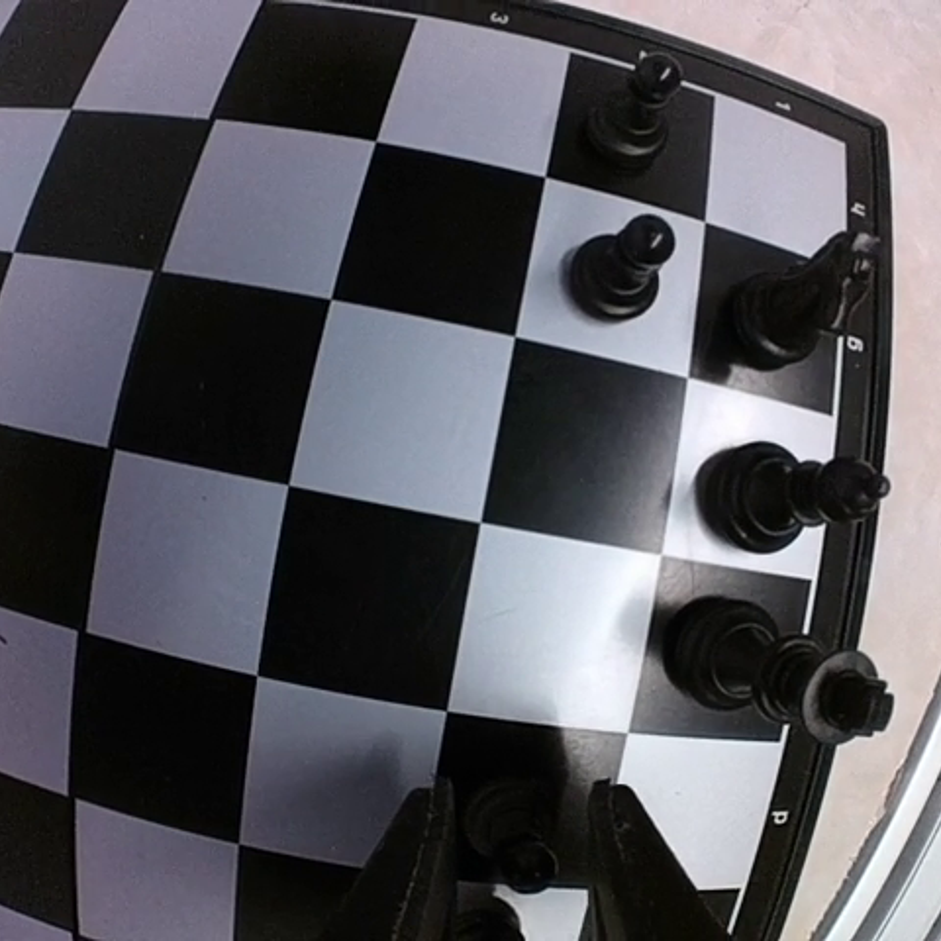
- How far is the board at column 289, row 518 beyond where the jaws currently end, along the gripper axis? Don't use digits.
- thirty millimetres
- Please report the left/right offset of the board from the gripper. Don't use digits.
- left by thirty-seven millimetres
